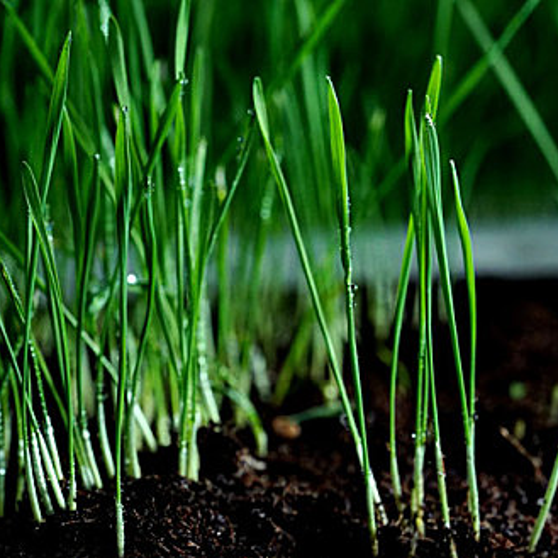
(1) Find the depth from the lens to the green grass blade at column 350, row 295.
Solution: 0.360 metres
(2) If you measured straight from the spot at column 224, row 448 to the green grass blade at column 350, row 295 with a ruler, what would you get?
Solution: 0.089 metres
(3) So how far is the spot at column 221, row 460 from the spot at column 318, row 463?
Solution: 0.040 metres
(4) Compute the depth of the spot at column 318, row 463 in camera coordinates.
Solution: 0.463 metres
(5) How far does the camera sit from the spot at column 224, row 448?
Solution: 0.432 metres
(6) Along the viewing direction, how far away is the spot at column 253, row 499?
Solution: 0.411 metres
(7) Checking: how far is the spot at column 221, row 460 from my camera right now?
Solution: 0.431 metres
